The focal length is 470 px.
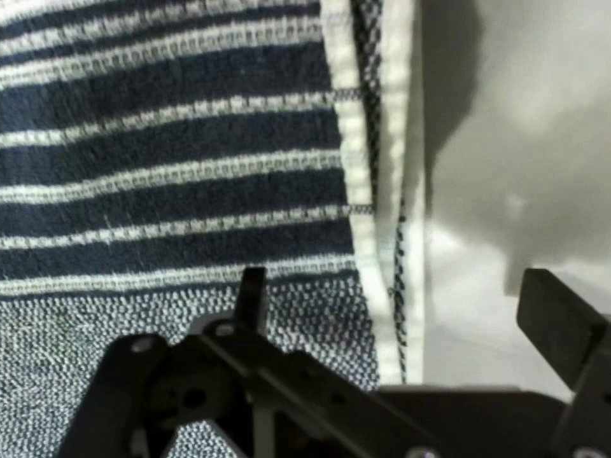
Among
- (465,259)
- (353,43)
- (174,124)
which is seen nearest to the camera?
(353,43)

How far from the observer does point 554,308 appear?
0.138m

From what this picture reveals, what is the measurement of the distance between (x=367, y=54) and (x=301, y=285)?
0.267ft

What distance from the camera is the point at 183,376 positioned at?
0.362ft

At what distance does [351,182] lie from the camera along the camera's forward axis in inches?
5.75

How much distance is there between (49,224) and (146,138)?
0.054 meters

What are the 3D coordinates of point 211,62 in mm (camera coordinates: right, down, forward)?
(-27, -48, 134)

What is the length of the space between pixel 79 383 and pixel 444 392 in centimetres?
17.1

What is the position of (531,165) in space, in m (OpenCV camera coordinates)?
(0.074, -0.021, 0.152)

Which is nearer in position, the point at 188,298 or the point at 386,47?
the point at 386,47

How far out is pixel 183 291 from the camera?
17.6 centimetres

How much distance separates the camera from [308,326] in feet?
0.566

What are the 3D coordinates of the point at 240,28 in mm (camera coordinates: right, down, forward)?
(-18, -55, 128)

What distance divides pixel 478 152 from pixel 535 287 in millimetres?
47

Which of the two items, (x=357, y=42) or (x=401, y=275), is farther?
(x=401, y=275)

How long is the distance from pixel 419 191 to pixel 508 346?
77mm

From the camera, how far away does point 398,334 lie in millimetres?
181

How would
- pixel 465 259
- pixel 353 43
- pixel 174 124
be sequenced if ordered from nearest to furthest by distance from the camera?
pixel 353 43 < pixel 174 124 < pixel 465 259

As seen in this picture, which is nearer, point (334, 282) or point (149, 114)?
point (149, 114)

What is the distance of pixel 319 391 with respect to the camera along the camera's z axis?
0.283 ft

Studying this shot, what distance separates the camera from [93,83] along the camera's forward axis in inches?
5.54

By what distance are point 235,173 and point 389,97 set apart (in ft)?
0.177

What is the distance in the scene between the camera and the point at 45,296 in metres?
0.187
